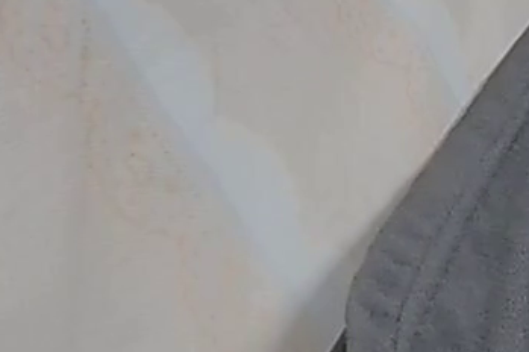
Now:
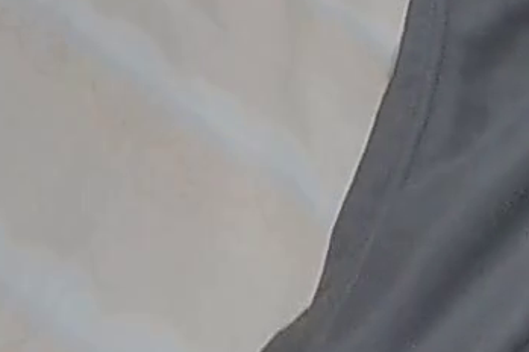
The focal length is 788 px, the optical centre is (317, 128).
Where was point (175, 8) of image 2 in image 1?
out of view
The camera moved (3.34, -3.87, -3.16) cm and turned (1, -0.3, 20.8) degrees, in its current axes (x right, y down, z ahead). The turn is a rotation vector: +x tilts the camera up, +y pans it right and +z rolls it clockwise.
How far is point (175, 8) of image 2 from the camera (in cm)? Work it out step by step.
Same point in image 1: out of view, so can't triangulate
Estimated depth ≈ 25.9 cm
